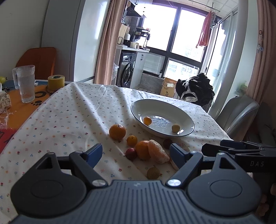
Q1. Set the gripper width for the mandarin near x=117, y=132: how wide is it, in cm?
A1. 3.9 centimeters

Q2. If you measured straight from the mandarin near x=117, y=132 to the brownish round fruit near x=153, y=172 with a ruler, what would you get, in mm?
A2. 124 millimeters

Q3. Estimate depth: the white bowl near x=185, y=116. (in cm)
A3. 42.3 centimeters

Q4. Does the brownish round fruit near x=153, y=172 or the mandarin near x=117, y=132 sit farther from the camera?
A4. The mandarin

